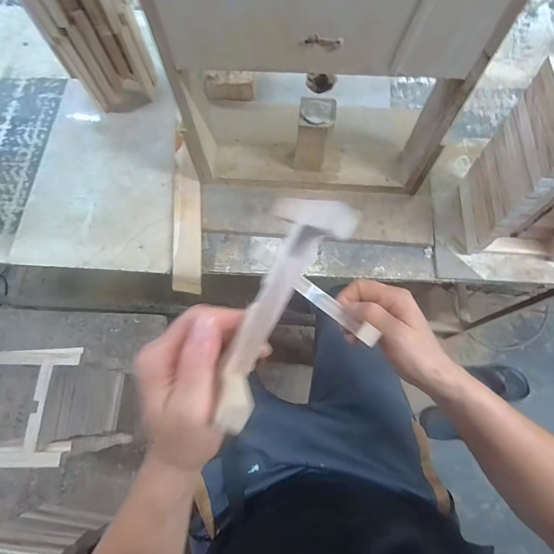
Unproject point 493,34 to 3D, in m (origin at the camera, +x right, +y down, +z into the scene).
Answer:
(0.229, -0.255, 0.354)

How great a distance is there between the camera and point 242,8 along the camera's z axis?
34.8 centimetres

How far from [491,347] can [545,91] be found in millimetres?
1000

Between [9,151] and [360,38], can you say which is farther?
[9,151]

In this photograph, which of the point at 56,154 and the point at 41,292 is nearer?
the point at 56,154

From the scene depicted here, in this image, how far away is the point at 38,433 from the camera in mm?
501

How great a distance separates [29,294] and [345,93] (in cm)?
128.5

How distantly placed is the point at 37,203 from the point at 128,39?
347 millimetres

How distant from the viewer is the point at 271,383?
1.148m

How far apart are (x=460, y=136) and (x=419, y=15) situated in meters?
0.415

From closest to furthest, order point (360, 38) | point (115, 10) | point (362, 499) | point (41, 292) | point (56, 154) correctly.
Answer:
point (360, 38), point (362, 499), point (115, 10), point (56, 154), point (41, 292)

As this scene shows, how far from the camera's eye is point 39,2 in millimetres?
490

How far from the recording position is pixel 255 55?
391mm

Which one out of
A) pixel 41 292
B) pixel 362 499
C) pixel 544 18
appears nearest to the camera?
pixel 362 499

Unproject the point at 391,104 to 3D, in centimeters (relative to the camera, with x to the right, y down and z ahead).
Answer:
(24.4, -36.9, 71.7)

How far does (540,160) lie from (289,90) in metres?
0.482

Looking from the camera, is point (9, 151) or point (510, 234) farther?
point (9, 151)

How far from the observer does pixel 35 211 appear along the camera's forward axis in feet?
2.108

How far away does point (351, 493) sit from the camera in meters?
0.462

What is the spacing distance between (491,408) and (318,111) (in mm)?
454

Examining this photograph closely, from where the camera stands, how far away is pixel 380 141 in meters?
0.656

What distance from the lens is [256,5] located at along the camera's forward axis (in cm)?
34.4

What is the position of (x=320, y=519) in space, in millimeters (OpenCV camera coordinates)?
(57, 319, 441)
